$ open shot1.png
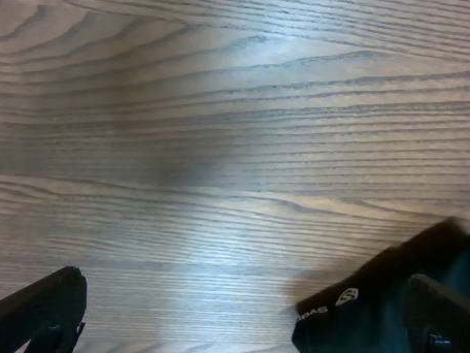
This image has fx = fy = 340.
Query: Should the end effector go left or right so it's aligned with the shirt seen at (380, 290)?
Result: right
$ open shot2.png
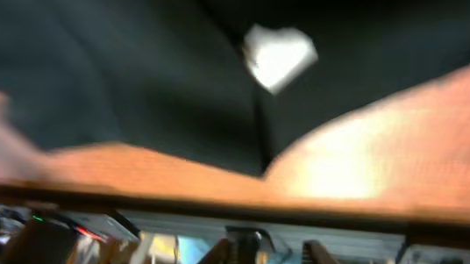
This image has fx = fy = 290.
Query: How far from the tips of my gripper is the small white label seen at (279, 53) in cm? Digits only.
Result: 10.4
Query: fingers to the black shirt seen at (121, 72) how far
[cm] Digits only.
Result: 15.4
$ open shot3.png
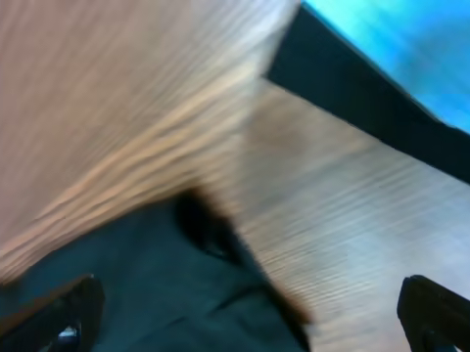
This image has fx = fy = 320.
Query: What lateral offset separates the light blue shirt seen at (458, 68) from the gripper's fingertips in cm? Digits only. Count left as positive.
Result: -8.0
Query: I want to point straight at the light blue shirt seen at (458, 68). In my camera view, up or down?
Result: up
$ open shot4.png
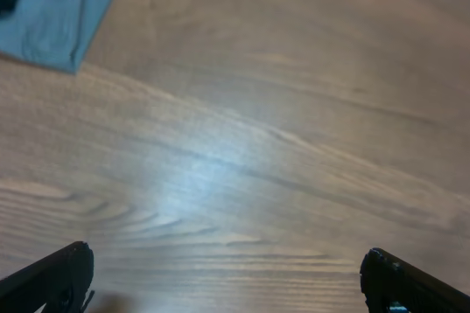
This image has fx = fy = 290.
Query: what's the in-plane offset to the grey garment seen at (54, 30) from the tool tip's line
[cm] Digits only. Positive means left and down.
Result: (20.0, -6.1)
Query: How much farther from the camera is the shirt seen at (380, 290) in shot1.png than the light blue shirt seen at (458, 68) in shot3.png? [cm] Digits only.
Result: 17.9
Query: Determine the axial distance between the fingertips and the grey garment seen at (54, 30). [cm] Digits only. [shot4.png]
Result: 28.2
